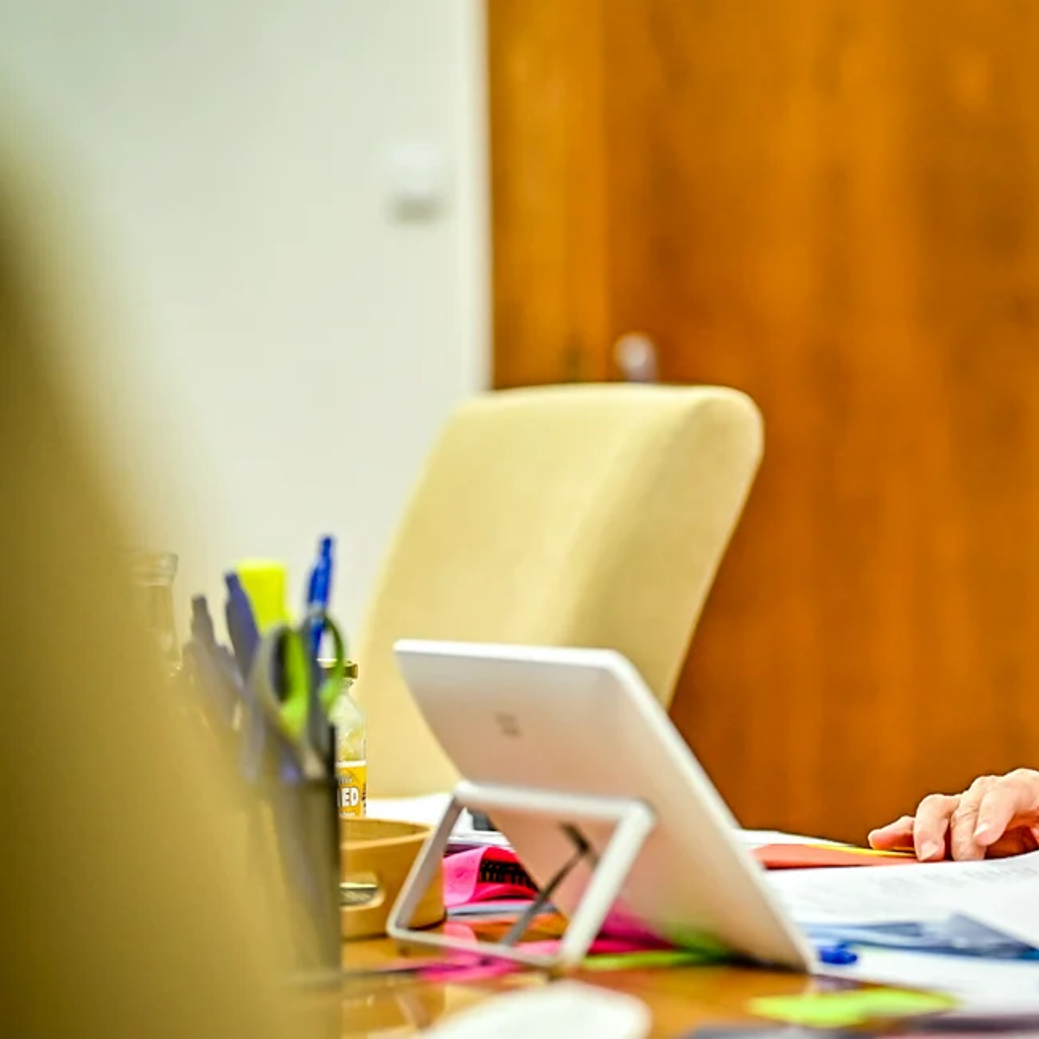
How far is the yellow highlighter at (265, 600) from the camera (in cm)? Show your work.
Edge pixels: (242, 560), (271, 631)
Physical size parallel to the image plane ≈ 3.8 cm
Apparent size = √((271 - 242)² + (631 - 560)²) = 77 px
Focal length ≈ 6420 px
Depth = focal length · physical size / apparent size = 6420 · 3.8 / 77 = 316.8 cm
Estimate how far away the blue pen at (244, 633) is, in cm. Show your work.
Edge pixels: (225, 575), (250, 674)
Physical size parallel to the image plane ≈ 5.0 cm
Apparent size = √((250 - 225)² + (674 - 575)²) = 102 px
Depth = focal length · physical size / apparent size = 6420 · 5.0 / 102 = 314.7 cm
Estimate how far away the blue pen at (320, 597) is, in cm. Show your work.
Edge pixels: (325, 535), (311, 657)
Physical size parallel to the image plane ≈ 6.0 cm
Apparent size = √((325 - 311)² + (657 - 535)²) = 123 px
Depth = focal length · physical size / apparent size = 6420 · 6.0 / 123 = 313.2 cm
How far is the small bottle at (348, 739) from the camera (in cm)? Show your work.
Edge pixels: (343, 662), (356, 818)
Physical size parallel to the image plane ≈ 8.2 cm
Apparent size = √((356 - 343)² + (818 - 662)²) = 157 px
Depth = focal length · physical size / apparent size = 6420 · 8.2 / 157 = 335.3 cm
